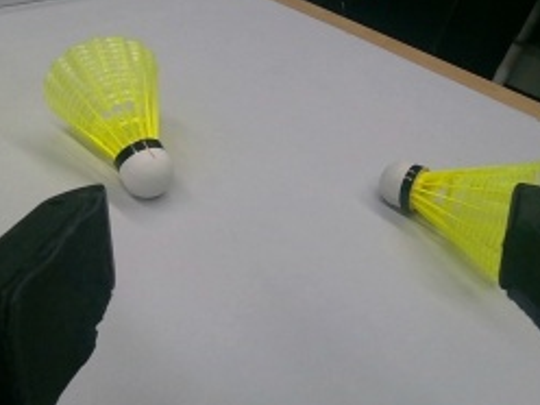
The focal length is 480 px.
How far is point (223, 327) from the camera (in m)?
0.193
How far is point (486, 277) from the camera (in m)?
0.246
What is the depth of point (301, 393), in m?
0.178
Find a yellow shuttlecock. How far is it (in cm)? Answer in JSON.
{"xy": [101, 83], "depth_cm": 24.1}
